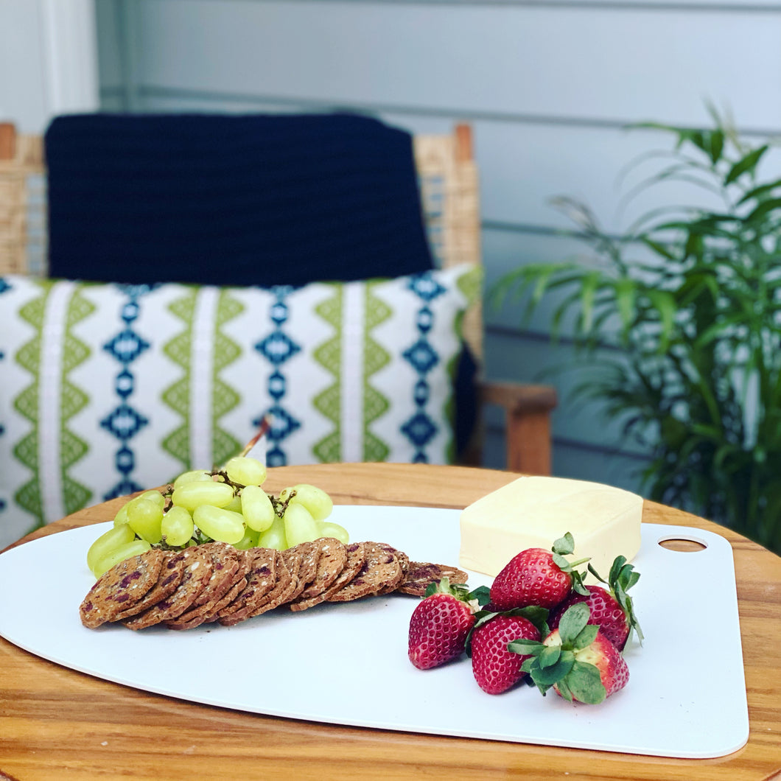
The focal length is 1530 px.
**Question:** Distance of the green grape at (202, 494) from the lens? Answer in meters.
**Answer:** 0.770

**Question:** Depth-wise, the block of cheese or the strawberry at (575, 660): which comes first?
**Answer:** strawberry

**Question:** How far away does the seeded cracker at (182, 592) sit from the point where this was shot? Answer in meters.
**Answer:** 0.708

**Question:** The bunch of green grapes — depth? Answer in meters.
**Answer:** 0.761

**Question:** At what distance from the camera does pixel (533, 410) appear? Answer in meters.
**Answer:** 1.133

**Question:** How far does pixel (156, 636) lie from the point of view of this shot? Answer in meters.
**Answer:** 0.716

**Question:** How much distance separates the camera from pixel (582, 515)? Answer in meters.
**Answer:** 0.782

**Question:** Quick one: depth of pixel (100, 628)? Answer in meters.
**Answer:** 0.722

